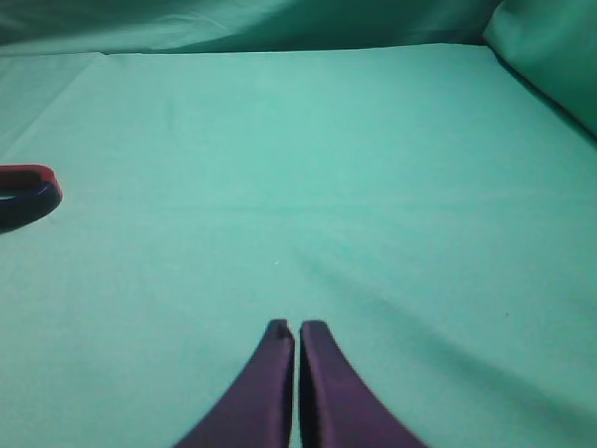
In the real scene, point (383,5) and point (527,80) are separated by 21.8 cm, point to point.
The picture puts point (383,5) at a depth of 64.7 cm.
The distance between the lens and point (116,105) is 54.3 cm.
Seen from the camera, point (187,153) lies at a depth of 45.2 cm.
